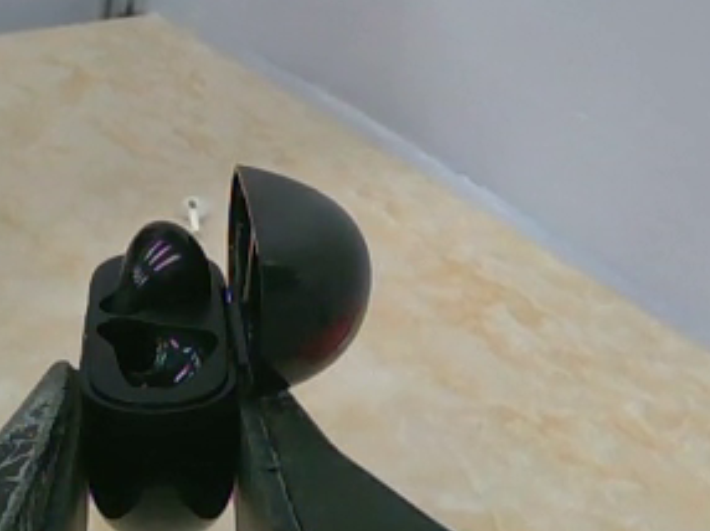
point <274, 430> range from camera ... 11.4 cm.
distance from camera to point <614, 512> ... 48.8 cm.
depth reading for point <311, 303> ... 12.7 cm.
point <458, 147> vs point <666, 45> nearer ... Point <666, 45>.
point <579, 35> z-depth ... 66.1 cm.
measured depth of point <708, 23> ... 60.8 cm.
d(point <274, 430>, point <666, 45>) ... 57.0 cm.
